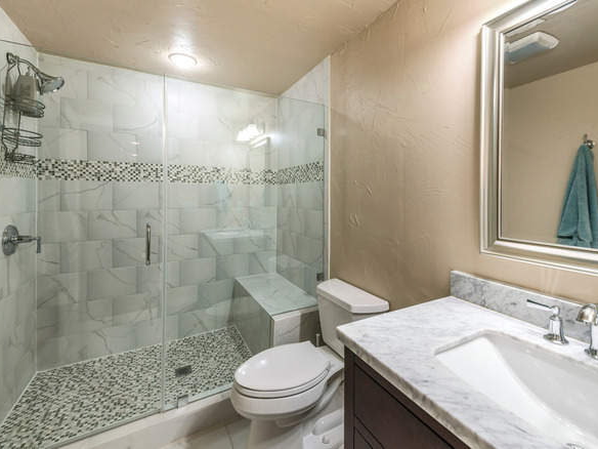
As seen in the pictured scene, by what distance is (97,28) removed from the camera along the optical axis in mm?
1718

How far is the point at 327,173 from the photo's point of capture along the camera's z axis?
197 centimetres

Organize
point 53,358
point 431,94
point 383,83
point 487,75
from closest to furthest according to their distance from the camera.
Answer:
point 487,75 < point 431,94 < point 383,83 < point 53,358

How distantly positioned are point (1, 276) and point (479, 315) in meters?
2.28

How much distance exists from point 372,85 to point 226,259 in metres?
1.58

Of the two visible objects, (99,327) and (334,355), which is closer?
(334,355)

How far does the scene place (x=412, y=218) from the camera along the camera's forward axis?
1282mm

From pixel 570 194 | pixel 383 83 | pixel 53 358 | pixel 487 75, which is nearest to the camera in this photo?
pixel 570 194

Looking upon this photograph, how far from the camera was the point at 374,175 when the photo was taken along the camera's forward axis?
152 cm

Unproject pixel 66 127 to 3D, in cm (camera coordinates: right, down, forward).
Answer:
(-151, -64, 200)

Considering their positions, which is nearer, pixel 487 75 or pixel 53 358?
pixel 487 75

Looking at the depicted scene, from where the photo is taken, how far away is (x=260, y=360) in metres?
1.46

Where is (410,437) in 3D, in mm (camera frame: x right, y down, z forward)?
(235, 443, 572)

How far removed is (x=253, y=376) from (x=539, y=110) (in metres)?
1.51

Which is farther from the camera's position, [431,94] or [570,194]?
[431,94]

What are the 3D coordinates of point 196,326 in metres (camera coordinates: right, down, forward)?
(-0.73, 0.74, 2.13)

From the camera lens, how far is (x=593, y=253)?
0.71m

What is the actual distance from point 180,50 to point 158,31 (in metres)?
0.21

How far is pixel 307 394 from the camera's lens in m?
1.27

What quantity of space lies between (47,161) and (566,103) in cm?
273

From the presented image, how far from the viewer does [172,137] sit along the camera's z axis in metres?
2.09

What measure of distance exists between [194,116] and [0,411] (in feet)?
6.54

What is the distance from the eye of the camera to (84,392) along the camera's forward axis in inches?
74.5
